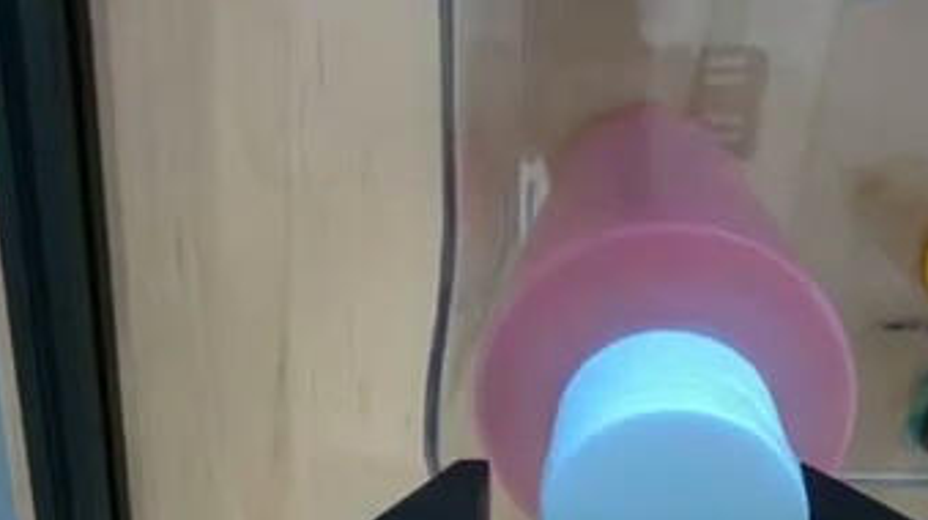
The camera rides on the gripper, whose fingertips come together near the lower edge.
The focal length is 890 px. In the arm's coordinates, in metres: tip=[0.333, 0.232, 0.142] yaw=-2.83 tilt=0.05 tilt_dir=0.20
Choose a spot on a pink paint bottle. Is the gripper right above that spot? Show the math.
Pink paint bottle: pixel (666, 362)
Spot straight below the gripper: (626, 499)
Gap right in the picture ≈ 0.004 m
Gap up in the picture ≈ 0.021 m
Picture right, in the arm's axes = (cos(yaw), sin(yaw)) = (cos(-2.83), sin(-2.83)) = (-0.952, -0.307)
Picture up, in the arm's axes = (-sin(yaw), cos(yaw)) = (0.307, -0.952)
Move = gap right * picture right + gap up * picture up = 0.004 * (-0.952, -0.307) + 0.021 * (0.307, -0.952) = (0.003, -0.021) m
New position = tip + move = (0.333, 0.232) + (0.003, -0.021) = (0.336, 0.211) m
Length of the move = sqrt(0.003^2 + (-0.021)^2) = 0.021 m
Lined up (within 0.02 m)? 0.021 >= 0.02, so no
